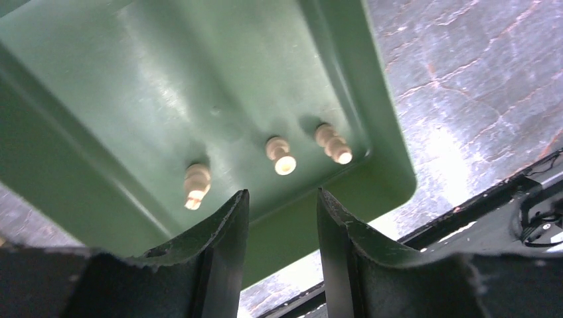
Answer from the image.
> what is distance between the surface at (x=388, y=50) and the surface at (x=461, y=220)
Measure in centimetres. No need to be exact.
21 centimetres
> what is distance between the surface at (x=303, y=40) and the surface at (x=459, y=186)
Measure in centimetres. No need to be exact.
21 centimetres
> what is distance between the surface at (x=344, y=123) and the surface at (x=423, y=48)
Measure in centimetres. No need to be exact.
8 centimetres
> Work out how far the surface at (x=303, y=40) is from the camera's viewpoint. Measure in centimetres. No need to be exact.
18 centimetres
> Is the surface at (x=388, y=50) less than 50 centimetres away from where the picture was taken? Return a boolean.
true
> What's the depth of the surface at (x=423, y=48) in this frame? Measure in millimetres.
204 millimetres
